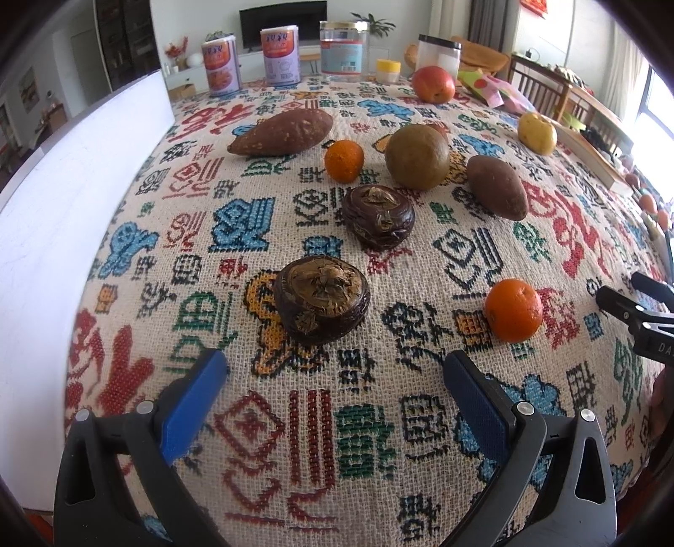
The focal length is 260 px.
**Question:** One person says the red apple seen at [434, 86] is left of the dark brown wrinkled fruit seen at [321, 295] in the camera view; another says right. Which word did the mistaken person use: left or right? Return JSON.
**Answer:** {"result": "left"}

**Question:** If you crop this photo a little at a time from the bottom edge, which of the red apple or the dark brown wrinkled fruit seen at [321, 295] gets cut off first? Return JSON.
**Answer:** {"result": "the dark brown wrinkled fruit"}

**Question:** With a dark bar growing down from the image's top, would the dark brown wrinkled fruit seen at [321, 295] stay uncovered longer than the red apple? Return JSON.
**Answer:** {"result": "yes"}

